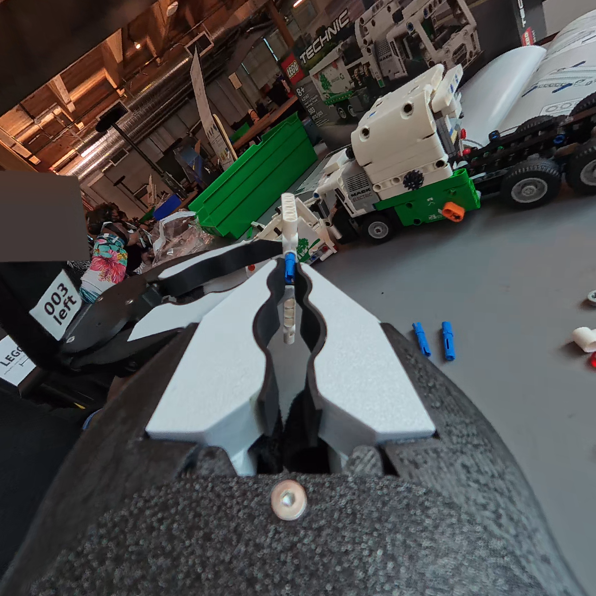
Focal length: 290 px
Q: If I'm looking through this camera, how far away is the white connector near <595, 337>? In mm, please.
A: roughly 122 millimeters
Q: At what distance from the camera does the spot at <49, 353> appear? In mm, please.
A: roughly 193 millimeters
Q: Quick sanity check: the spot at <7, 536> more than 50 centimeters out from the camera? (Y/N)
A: N
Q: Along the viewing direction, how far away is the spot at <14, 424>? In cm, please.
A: roughly 26.2 centimeters
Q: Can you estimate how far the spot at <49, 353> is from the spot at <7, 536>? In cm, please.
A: roughly 13.8 centimeters
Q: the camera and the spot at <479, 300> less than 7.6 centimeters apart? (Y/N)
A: N
